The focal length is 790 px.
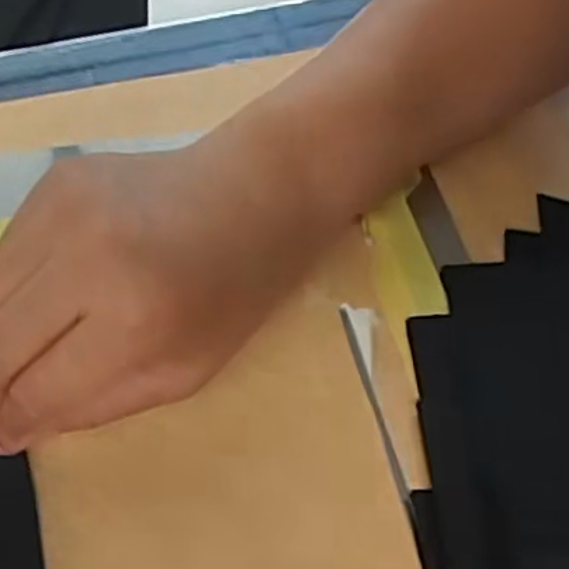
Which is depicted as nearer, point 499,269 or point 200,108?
point 499,269

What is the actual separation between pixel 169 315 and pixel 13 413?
0.060 meters

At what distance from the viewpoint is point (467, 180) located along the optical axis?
1.097ft

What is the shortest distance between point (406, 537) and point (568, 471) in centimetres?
6.0

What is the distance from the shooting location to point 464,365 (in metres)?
0.297

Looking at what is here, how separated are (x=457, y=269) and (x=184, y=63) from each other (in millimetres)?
162

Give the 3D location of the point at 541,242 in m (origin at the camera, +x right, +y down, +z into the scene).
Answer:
(0.098, -0.016, 0.326)

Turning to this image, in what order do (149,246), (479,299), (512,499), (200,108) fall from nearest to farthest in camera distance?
(149,246) < (512,499) < (479,299) < (200,108)

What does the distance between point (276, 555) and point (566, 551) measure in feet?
0.290

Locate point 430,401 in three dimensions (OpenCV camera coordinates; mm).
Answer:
(51, 42, 289)

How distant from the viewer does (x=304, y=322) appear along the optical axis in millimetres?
300

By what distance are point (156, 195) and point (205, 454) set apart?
0.291 ft

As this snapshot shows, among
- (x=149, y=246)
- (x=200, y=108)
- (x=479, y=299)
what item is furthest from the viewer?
(x=200, y=108)

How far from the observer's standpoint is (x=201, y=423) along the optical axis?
0.272m

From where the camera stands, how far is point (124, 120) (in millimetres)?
356

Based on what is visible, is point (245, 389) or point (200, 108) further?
point (200, 108)

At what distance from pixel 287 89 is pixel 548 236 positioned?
0.389 ft

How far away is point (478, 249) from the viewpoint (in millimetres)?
322

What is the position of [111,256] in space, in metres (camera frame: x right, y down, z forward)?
(-0.050, -0.008, 0.225)

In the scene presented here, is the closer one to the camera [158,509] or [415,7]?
[158,509]

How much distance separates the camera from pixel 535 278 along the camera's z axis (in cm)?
31.6

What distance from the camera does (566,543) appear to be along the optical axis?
256mm

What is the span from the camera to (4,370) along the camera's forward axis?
0.766 ft
